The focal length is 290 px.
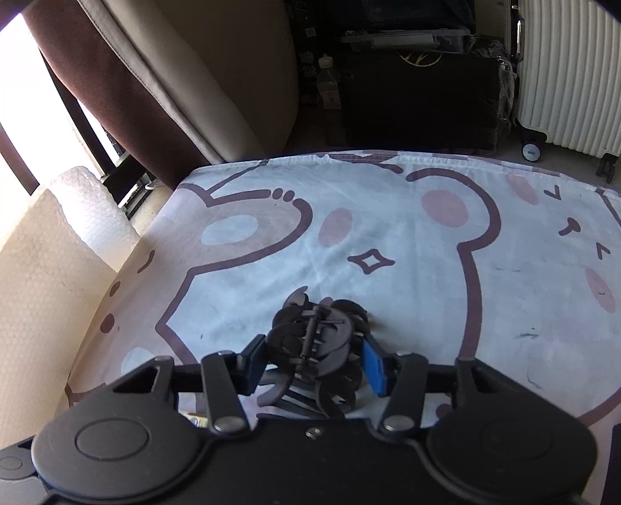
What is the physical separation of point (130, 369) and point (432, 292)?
26.7cm

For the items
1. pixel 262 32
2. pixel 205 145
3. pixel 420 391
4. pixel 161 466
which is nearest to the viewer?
pixel 161 466

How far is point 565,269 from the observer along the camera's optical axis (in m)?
0.184

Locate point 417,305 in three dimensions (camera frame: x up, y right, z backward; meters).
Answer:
(-0.026, 0.073, -0.200)

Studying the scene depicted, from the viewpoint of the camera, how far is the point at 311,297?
221 mm

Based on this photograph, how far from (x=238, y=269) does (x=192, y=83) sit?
0.750 feet

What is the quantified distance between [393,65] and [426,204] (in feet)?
1.293

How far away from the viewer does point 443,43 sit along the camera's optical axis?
0.414 meters

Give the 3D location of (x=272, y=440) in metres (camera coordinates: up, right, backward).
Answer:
(-0.035, -0.009, -0.052)

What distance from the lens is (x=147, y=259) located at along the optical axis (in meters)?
0.302

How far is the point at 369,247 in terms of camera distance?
0.241 m

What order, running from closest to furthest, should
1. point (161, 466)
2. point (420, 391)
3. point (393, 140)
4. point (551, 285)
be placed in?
point (161, 466), point (420, 391), point (551, 285), point (393, 140)

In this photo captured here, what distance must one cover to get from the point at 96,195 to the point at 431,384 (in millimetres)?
358

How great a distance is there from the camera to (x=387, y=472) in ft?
0.140

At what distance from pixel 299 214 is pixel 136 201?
0.430 m

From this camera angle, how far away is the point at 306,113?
68.5 centimetres

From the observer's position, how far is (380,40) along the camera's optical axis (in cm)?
43.7

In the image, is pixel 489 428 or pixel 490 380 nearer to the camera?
pixel 489 428

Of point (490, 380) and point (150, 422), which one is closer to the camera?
point (150, 422)

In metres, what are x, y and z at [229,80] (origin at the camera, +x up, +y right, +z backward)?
(0.267, -0.122, -0.330)

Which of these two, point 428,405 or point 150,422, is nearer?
point 150,422

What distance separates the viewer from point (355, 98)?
20.53 inches

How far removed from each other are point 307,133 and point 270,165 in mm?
374
